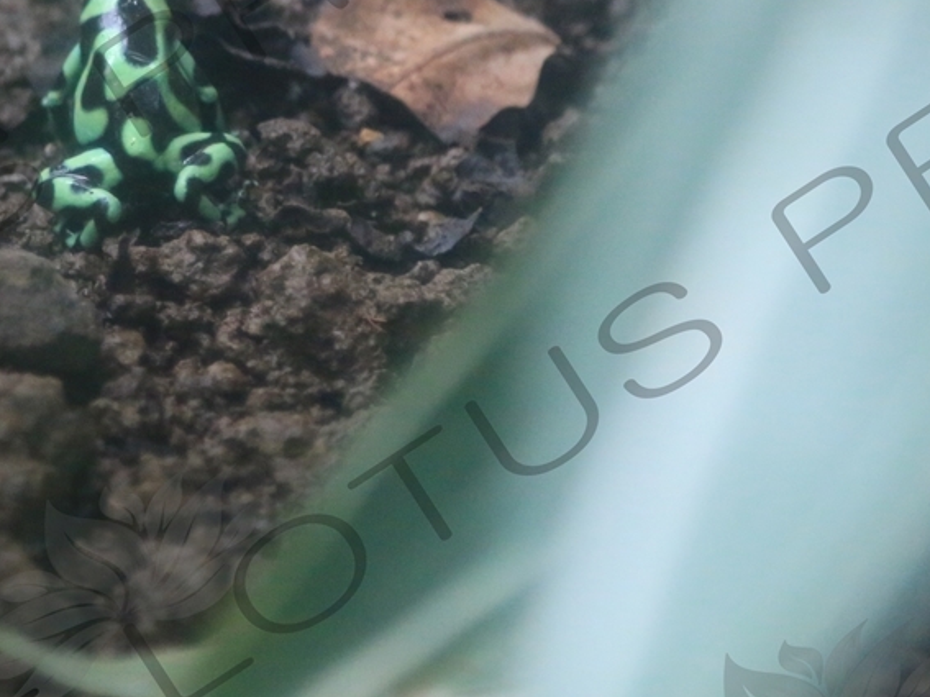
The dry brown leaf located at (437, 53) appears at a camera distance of 0.359 meters.
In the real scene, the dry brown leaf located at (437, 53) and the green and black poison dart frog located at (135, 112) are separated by 0.039 meters, point to point.
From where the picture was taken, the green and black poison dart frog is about 0.345 meters away.
